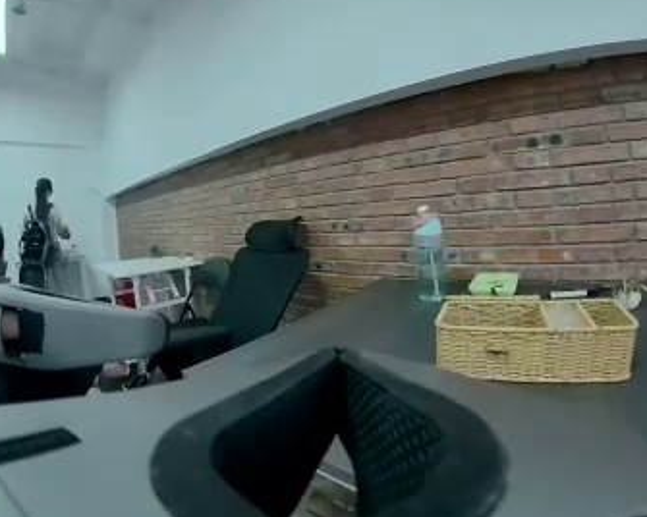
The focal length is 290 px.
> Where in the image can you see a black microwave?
not found
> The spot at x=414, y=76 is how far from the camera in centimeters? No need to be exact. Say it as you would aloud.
seventy-eight centimetres
